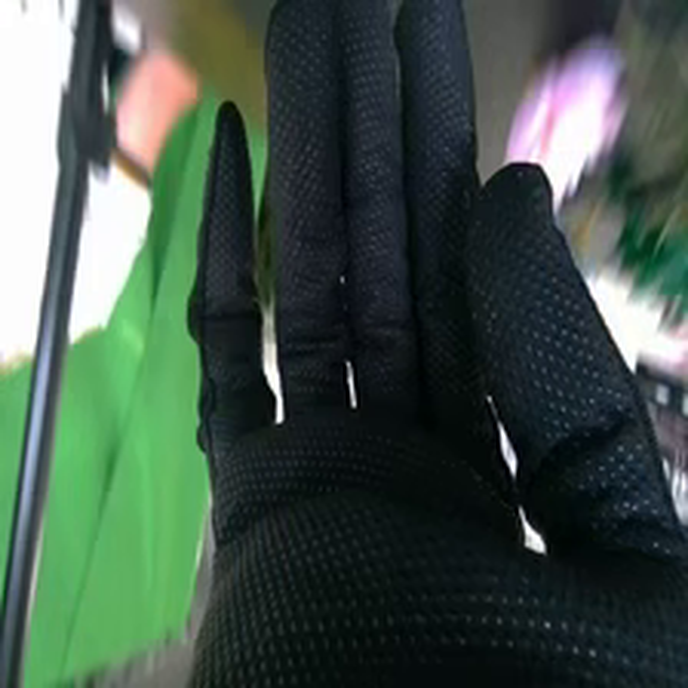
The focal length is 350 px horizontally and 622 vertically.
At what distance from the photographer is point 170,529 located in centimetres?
126.9

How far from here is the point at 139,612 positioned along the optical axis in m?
1.224

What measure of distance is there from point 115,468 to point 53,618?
0.289 m

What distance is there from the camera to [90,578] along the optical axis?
110.3cm

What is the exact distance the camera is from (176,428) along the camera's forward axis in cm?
124.1

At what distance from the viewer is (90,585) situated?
110.5 cm

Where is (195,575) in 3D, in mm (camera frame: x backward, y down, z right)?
(-1367, 522, -603)

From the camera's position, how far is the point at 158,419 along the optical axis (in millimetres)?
1192

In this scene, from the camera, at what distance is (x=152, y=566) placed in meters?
1.237

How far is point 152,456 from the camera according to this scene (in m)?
1.191

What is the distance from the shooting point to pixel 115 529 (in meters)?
1.137

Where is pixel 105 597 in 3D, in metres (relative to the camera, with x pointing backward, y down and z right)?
(-1.141, 0.478, -0.801)

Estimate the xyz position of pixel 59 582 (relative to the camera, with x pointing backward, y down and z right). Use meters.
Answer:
(-1.046, 0.411, -0.874)
